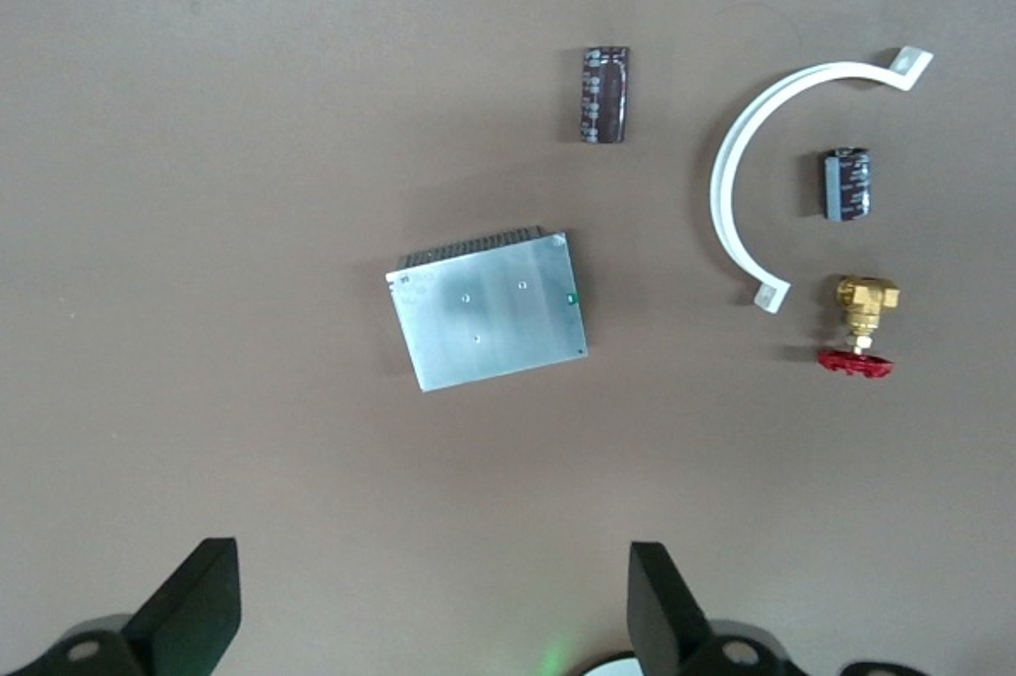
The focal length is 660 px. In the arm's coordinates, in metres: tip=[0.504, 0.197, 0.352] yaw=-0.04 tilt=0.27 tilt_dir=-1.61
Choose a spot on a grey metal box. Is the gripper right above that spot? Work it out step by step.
Grey metal box: at (487, 308)
Where the gripper would land: (458, 255)
Gap right in the image ≈ 0.020 m
Gap up in the image ≈ -0.039 m
Image right, in the arm's axes = (cos(yaw), sin(yaw)) = (cos(-0.04), sin(-0.04)) = (0.999, -0.040)
Image up, in the arm's axes = (-sin(yaw), cos(yaw)) = (0.040, 0.999)
Move = gap right · image right + gap up · image up = 0.020 · (0.999, -0.040) + (-0.039) · (0.040, 0.999) = (0.018, -0.040) m
New position = tip + move = (0.504, 0.197) + (0.018, -0.040) = (0.522, 0.157) m
Length of the move = √(0.018² + (-0.040)²) = 0.044 m
Lined up (within 0.02 m)? 0.044 ≥ 0.02, so no
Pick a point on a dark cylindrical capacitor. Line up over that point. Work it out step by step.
Dark cylindrical capacitor: at (608, 60)
Where the gripper would land: (458, 255)
Gap right in the image ≈ 0.101 m
Gap up in the image ≈ 0.127 m
Image right, in the arm's axes = (cos(yaw), sin(yaw)) = (cos(-0.04), sin(-0.04)) = (0.999, -0.040)
Image up, in the arm's axes = (-sin(yaw), cos(yaw)) = (0.040, 0.999)
Move = gap right · image right + gap up · image up = 0.101 · (0.999, -0.040) + 0.127 · (0.040, 0.999) = (0.106, 0.123) m
New position = tip + move = (0.504, 0.197) + (0.106, 0.123) = (0.610, 0.320) m
Length of the move = √(0.106² + 0.123²) = 0.162 m
Lined up already (within 0.02 m)? 0.162 ≥ 0.02, so no
